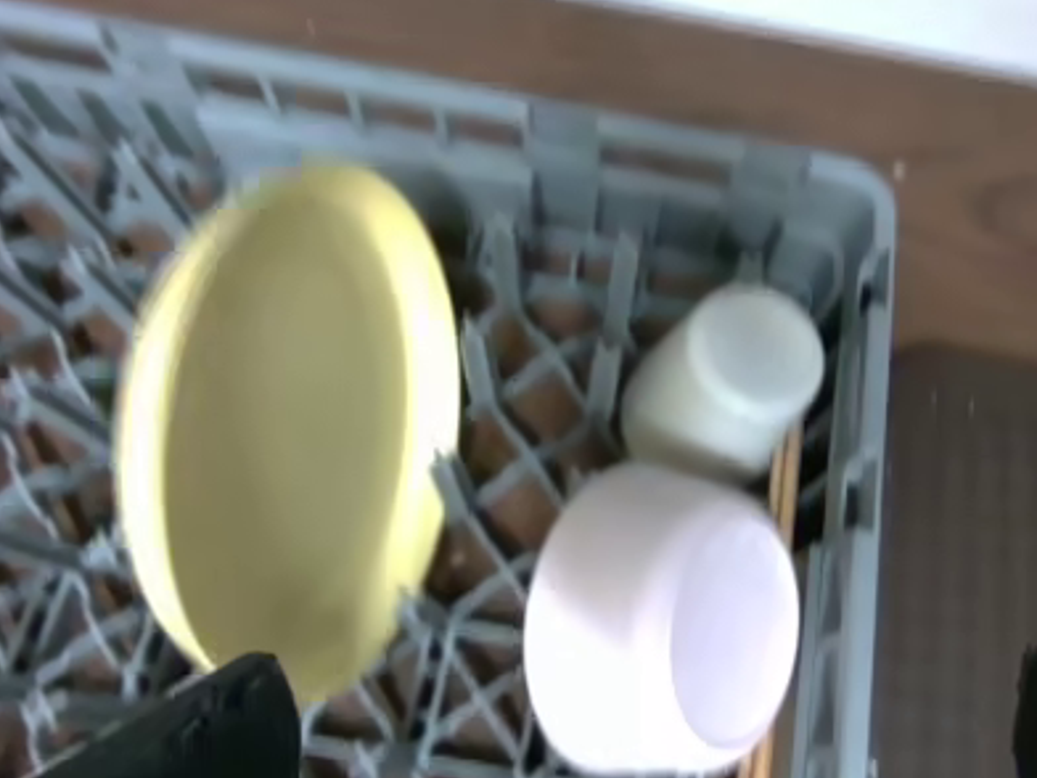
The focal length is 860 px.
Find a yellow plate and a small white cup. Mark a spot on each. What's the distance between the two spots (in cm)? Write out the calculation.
Yellow plate: pixel (289, 377), depth: about 30.5 cm
Small white cup: pixel (660, 617), depth: about 27.8 cm
Gap across the image: about 15.3 cm
Depth gap = 30.5 - 27.8 = 2.7 cm
Distance = sqrt(gap across the image^2 + depth gap^2) = sqrt(15.3^2 + 2.7^2) = 15.5 cm
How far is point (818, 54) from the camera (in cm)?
53.1
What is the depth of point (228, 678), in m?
0.083
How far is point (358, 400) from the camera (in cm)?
34.3
